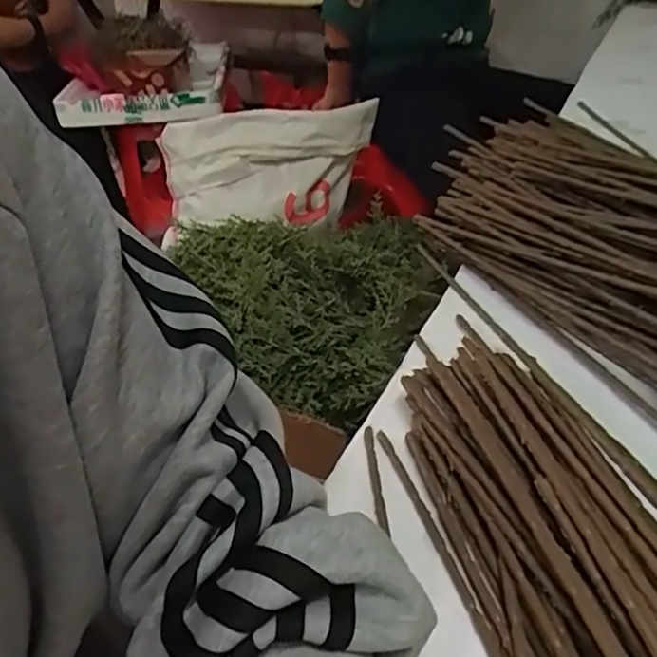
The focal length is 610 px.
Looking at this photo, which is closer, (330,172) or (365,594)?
(365,594)

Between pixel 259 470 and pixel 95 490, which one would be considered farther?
pixel 259 470

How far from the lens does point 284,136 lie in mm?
1129

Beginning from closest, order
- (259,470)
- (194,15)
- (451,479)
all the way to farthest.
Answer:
1. (259,470)
2. (451,479)
3. (194,15)

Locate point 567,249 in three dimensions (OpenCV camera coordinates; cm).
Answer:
(18.2, -6.1, 46.2)

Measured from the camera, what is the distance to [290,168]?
1.157 m

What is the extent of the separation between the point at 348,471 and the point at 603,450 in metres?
0.156

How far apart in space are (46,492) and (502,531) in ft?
0.718

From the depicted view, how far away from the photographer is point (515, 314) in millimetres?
489

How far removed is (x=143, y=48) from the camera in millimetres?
1649

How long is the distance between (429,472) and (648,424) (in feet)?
0.481

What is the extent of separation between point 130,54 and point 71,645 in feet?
5.605

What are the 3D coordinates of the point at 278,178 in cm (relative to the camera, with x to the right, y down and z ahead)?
(-9.5, -28.6, 114.9)

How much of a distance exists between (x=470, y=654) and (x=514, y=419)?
125 millimetres

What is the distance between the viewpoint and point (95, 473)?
0.793ft

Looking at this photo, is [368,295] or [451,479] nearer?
[451,479]

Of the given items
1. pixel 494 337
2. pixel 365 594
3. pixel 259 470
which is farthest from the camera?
pixel 494 337

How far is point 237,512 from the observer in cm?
27.0

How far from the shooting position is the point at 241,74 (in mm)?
2407

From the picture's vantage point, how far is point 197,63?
185.1 centimetres

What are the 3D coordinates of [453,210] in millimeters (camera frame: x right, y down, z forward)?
(120, -113, 581)

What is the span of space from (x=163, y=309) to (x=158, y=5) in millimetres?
2265

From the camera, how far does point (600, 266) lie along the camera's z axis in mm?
430
